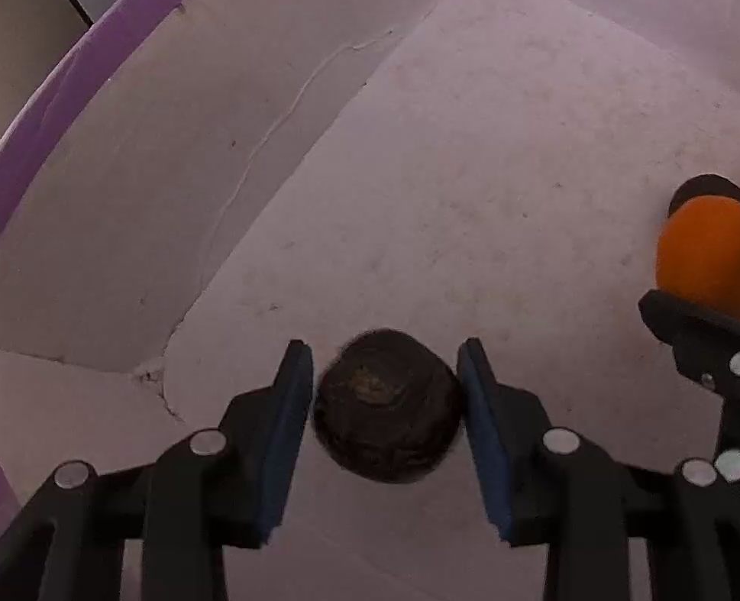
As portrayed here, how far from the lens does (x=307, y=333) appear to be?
0.603 feet

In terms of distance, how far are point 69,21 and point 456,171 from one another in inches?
18.48

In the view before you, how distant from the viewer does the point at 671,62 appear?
194mm

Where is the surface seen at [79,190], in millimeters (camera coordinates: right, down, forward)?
(-80, -27, 108)

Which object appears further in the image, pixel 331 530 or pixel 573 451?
pixel 331 530

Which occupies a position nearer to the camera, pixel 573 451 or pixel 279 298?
pixel 573 451

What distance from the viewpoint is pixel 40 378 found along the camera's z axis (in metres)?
0.11

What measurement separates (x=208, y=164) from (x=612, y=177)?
0.17 metres

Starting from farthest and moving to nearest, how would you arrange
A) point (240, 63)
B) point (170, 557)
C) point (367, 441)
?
1. point (240, 63)
2. point (367, 441)
3. point (170, 557)

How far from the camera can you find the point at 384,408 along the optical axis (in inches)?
4.17

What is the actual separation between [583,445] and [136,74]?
13.7 centimetres

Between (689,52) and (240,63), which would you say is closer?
(240,63)

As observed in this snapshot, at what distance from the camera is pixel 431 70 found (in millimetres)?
206

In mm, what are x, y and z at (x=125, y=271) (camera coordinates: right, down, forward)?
(-81, -8, 141)

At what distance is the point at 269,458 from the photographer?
82mm

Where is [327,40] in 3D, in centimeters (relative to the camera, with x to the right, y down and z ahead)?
(-1.8, -10.5, 16.9)

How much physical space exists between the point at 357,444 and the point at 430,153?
5.43 inches

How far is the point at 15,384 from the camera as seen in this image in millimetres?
101

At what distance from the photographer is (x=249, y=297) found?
0.19m

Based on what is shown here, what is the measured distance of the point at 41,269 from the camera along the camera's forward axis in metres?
0.11

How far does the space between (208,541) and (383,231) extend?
0.15 meters

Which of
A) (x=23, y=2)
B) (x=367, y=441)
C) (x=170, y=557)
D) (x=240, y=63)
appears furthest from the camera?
(x=23, y=2)

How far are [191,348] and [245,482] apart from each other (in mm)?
122
